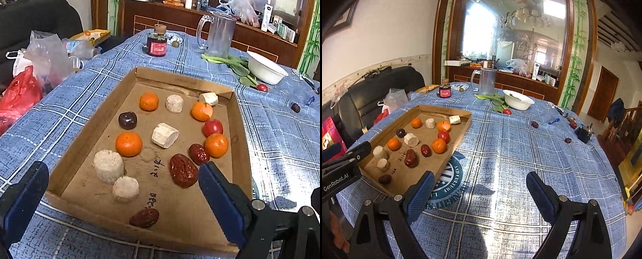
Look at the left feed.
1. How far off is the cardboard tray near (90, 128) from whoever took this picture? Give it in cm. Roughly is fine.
~24 cm.
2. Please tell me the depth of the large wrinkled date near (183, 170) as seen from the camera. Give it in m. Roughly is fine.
~0.22 m.
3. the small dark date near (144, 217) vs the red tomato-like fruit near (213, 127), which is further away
The red tomato-like fruit.
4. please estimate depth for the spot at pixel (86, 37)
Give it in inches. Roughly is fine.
~45 in.
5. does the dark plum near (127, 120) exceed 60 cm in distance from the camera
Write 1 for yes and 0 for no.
0
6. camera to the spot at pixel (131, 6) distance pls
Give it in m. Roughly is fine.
~1.16 m.
